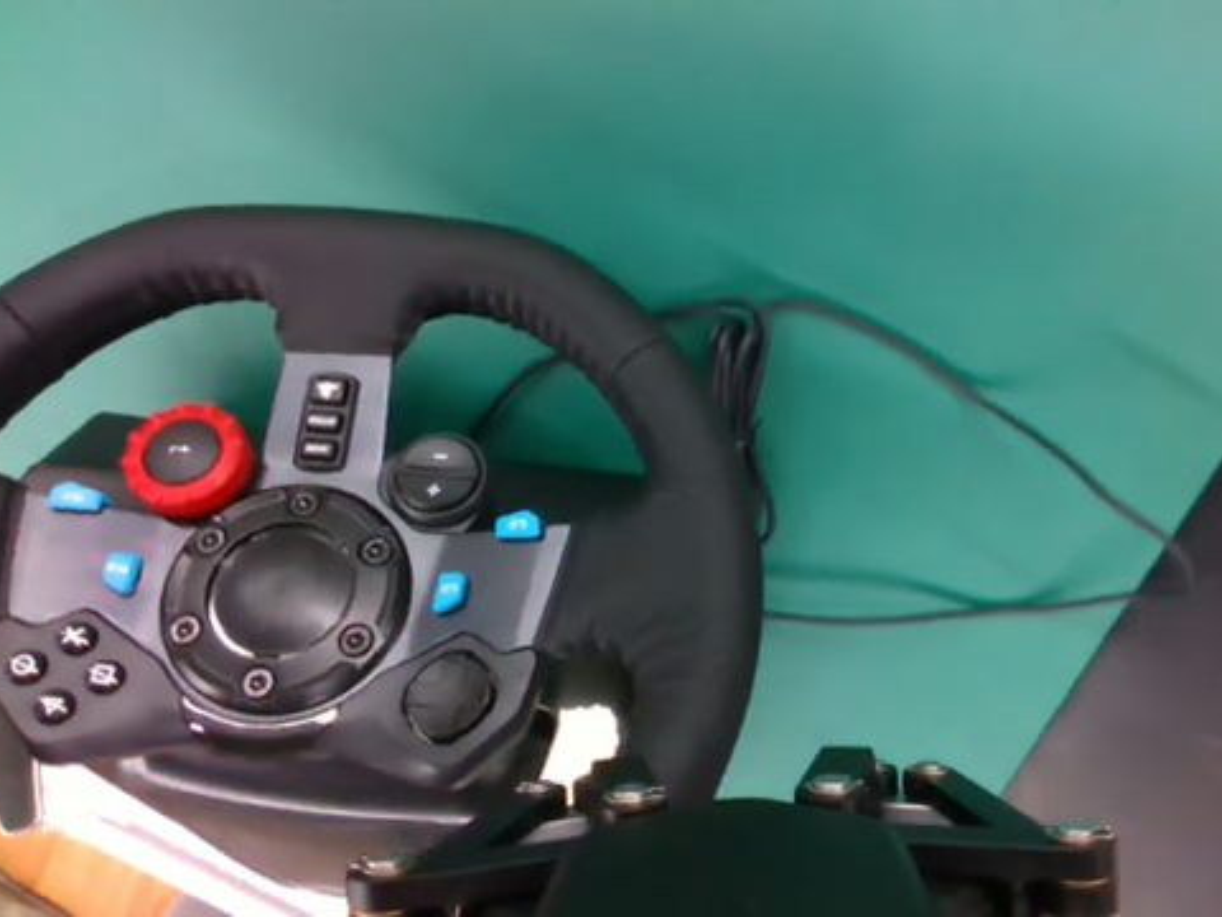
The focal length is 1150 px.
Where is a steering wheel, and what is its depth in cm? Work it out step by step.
Pixel: (232, 599)
Opposite edges: (328, 210), (346, 819)
Span in the image = √((346 - 328)² + (819 - 210)²) = 609 px
Actual span ≈ 18.9 cm
Depth = focal length · actual span / span in the image = 1150 · 18.9 / 609 = 35.7 cm
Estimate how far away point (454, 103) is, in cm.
44.8
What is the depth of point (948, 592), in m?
0.500
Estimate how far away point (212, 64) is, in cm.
44.9
